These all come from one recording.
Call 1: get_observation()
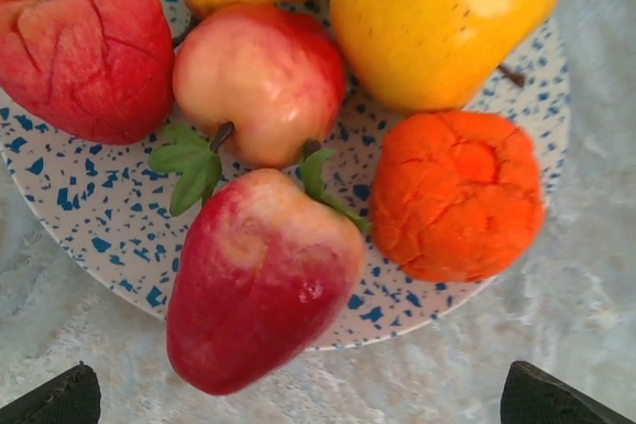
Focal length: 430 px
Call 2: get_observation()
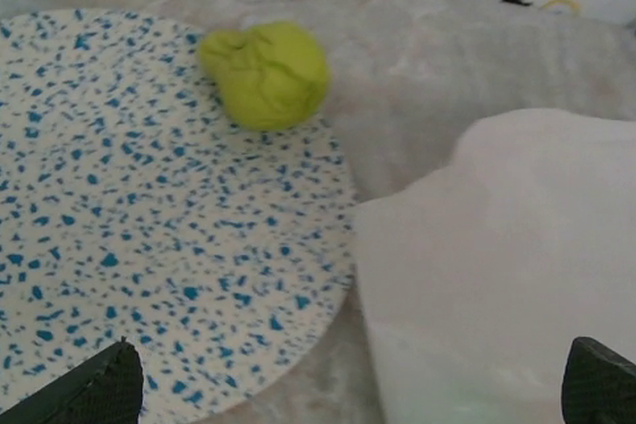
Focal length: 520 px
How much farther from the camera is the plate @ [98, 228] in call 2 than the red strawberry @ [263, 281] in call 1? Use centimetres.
13.9 cm
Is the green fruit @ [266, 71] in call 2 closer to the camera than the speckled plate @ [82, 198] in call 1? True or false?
False
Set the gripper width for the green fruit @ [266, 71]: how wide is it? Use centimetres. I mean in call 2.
Around 6.9 cm
